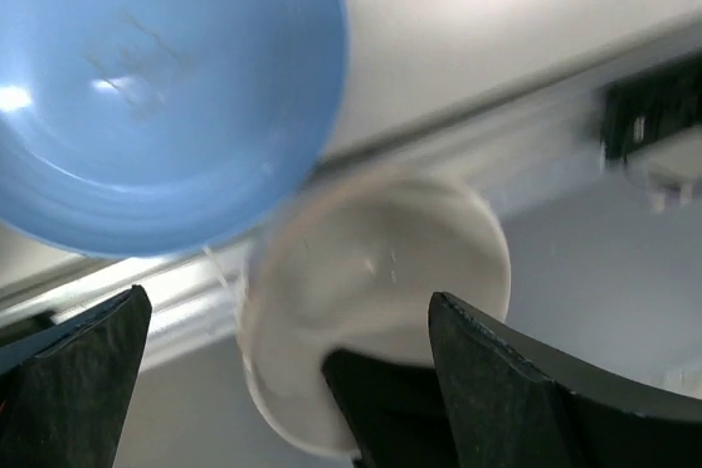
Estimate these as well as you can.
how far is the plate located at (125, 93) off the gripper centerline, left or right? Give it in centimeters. left: 8.5 centimeters
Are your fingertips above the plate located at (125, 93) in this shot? no
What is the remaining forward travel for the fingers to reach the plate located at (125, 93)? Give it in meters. 0.128 meters
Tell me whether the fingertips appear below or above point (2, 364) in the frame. above
